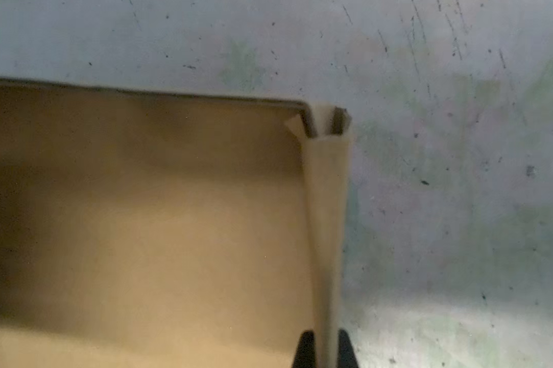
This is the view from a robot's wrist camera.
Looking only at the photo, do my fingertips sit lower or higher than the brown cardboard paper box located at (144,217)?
In the photo, the fingertips appear lower than the brown cardboard paper box located at (144,217).
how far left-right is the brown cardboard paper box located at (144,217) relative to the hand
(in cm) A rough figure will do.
Estimate: 7 centimeters to the left.
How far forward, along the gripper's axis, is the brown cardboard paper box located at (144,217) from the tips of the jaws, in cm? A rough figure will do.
Roughly 5 centimeters.
